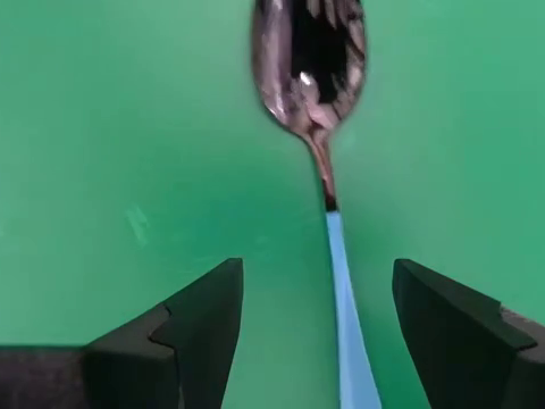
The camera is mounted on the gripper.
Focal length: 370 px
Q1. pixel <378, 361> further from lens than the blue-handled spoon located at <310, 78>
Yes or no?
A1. yes

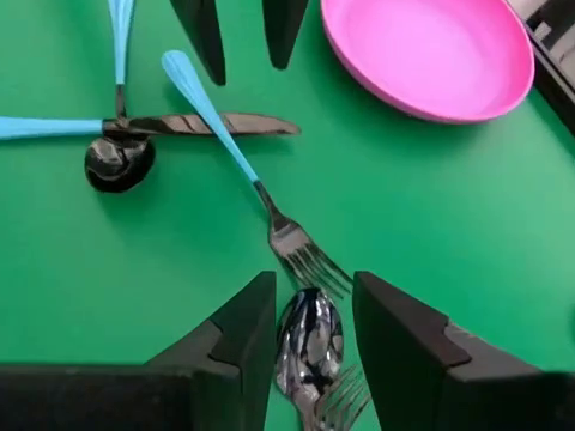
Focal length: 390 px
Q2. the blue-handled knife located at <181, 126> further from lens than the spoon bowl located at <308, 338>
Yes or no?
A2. yes

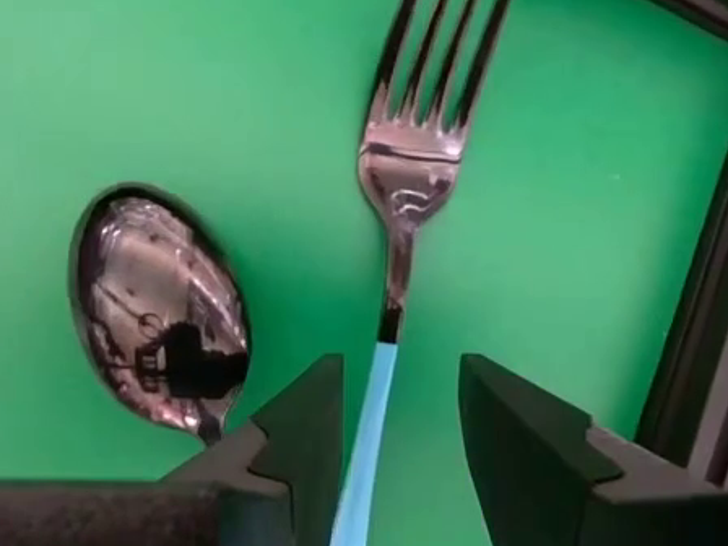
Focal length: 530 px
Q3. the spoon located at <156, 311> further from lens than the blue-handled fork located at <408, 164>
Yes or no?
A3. no

